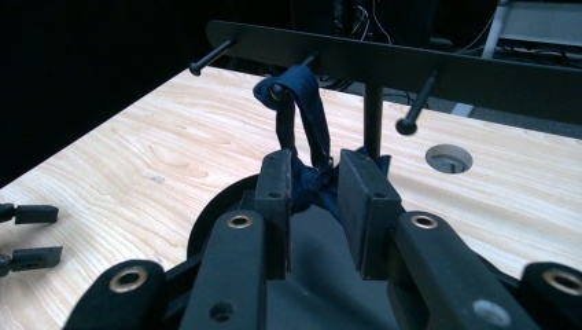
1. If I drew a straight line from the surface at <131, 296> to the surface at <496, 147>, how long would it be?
Roughly 15.6 inches.
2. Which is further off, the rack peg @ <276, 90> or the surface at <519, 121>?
The surface at <519, 121>.
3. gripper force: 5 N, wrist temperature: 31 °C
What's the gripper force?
5 N
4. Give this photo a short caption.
Gripper near blue fabric on a rack
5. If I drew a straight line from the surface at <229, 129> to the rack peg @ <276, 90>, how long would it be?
Roughly 12.5 inches.
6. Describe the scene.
A black two-jawed gripper reaches toward a dark blue strip of fabric hanging from a peg on a black rack. The rack stands on a light wood-grain table with a round hole in it. Another set of dark gripper fingers pokes in at the left, and the background is mostly dark with some cables.
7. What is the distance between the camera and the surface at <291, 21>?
Roughly 54.9 inches.
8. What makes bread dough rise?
Yeast
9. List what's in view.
Black gripper, blue fabric, black rack with pegs, wooden table, cables, second gripper's fingers
